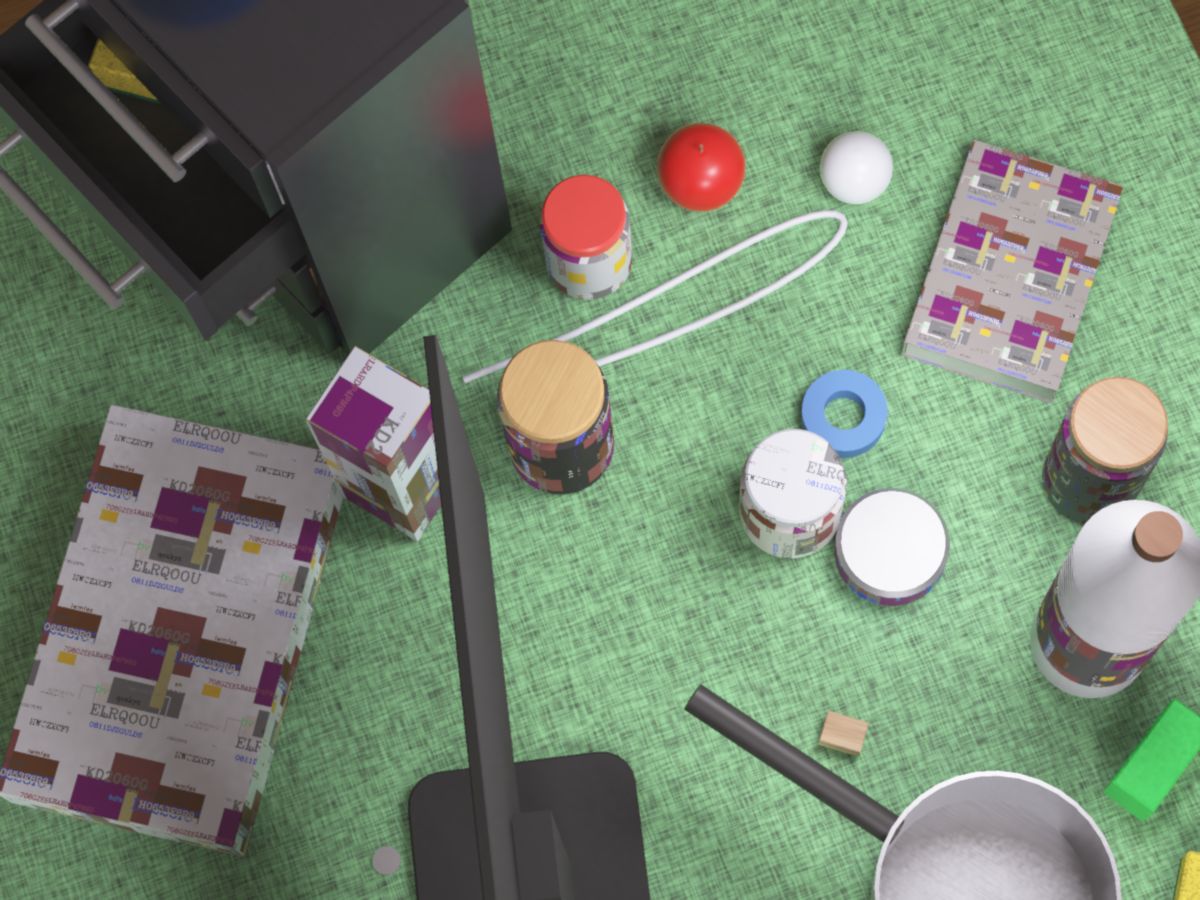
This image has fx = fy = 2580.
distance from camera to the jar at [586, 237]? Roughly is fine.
I'd say 1.9 m.
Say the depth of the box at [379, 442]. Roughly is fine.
Depth: 1.8 m.
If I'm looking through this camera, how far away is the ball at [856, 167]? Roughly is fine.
Its depth is about 2.0 m.
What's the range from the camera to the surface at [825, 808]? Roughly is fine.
1.9 m from the camera.
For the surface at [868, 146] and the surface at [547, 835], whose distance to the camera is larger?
It's the surface at [868, 146].
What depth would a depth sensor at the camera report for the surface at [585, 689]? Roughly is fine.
That's 1.9 m.
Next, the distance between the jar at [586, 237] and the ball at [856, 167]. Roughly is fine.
~0.2 m
